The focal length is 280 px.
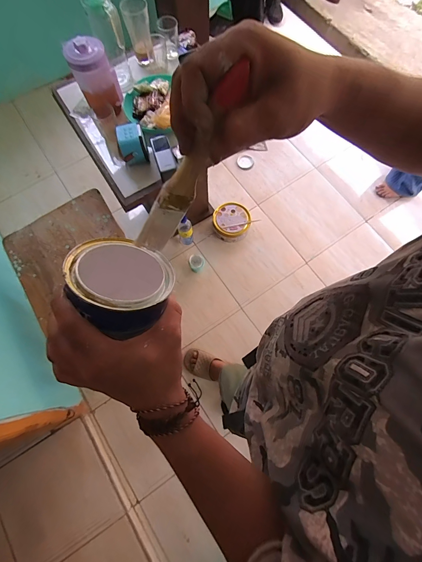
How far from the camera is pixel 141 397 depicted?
0.251 meters

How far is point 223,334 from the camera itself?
1281 mm

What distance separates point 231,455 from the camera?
0.285 m

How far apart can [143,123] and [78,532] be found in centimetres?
145.9

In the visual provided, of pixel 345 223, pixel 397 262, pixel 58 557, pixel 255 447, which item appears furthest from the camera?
pixel 345 223

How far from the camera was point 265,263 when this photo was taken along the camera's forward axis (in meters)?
1.406

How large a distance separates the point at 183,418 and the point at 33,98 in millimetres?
2424

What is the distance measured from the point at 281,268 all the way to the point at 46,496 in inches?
54.84

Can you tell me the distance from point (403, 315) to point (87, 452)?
1.423m

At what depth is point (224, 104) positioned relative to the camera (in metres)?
0.186

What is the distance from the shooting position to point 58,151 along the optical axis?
1.697 meters

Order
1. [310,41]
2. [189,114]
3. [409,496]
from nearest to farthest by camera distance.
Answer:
[409,496]
[189,114]
[310,41]

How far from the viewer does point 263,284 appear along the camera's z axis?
55.10 inches

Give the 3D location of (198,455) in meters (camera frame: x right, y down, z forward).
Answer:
(-0.012, 0.171, 0.275)

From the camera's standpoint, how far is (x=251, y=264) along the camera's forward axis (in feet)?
4.594

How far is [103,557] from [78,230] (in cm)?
118.3

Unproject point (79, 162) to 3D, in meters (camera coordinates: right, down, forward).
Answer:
(-0.745, -0.676, 1.603)

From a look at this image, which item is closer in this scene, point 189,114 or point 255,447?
point 189,114

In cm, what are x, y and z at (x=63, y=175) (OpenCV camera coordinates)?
(-83.7, -60.0, 160.3)

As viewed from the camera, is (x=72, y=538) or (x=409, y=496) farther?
(x=72, y=538)

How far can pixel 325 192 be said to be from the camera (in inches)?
55.39

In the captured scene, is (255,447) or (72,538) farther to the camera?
(72,538)

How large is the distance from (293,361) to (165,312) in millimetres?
143
